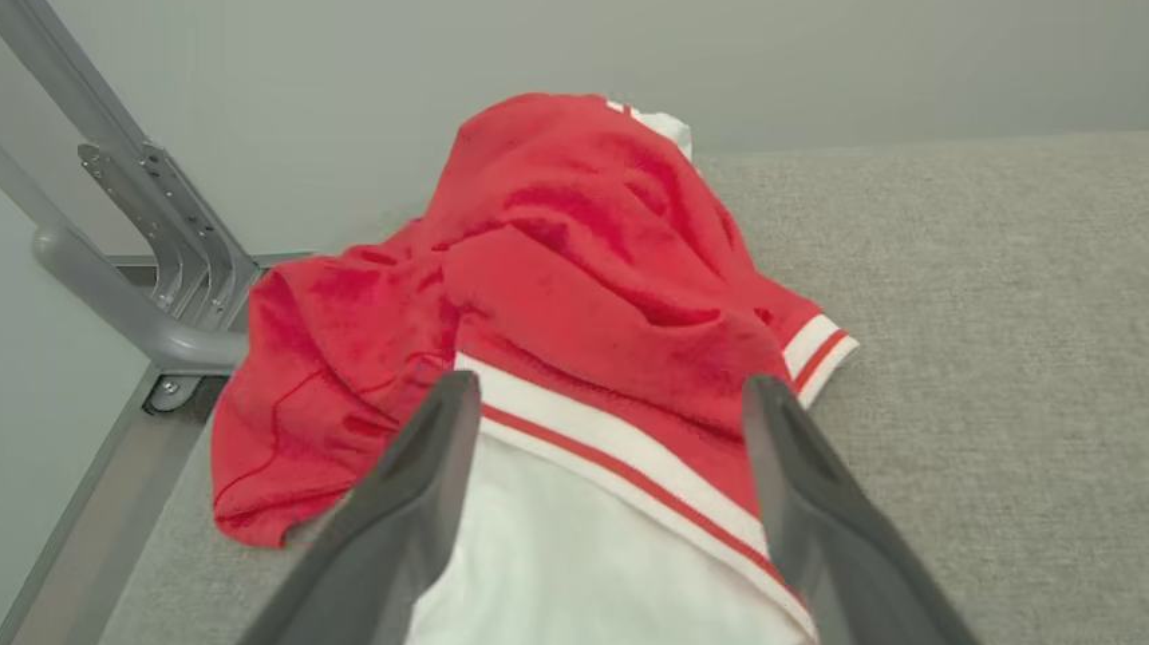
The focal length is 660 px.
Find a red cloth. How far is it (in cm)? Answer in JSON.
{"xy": [571, 272], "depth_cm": 18.1}
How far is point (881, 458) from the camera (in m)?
0.187
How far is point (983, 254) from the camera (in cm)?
23.3
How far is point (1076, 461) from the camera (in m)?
0.177
